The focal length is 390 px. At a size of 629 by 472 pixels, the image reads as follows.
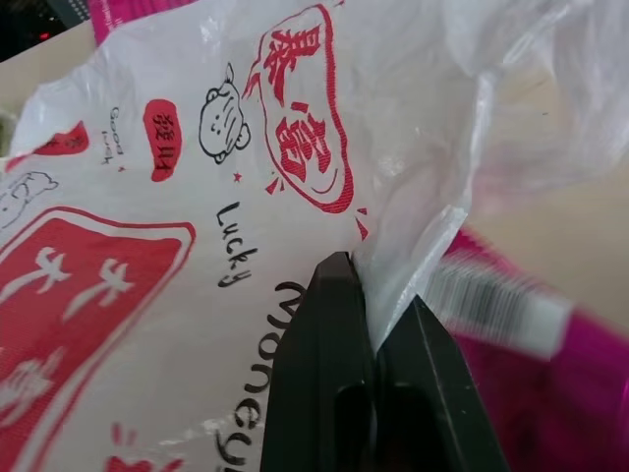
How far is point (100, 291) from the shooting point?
13.2cm

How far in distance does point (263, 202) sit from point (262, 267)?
0.071ft

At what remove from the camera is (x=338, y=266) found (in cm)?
7.8

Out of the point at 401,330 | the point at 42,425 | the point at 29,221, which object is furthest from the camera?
the point at 29,221

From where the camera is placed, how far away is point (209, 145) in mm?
154

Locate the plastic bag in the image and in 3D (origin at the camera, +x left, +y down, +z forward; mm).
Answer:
[198,256], at (39, 7, 132)

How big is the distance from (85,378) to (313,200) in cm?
8.5

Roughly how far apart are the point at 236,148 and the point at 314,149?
0.04m

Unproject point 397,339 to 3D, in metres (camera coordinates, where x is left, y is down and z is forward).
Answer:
(-0.014, 0.017, 0.064)

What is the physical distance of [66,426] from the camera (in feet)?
0.35

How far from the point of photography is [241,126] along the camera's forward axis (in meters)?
0.14

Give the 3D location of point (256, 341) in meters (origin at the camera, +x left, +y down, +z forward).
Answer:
(0.016, 0.028, 0.105)

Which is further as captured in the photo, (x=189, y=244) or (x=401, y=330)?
(x=189, y=244)

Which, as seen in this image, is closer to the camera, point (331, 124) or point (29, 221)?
point (331, 124)

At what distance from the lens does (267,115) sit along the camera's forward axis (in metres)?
0.14

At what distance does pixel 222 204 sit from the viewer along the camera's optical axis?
139 mm

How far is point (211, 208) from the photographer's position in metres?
0.14

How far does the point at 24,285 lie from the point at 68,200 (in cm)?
4.3
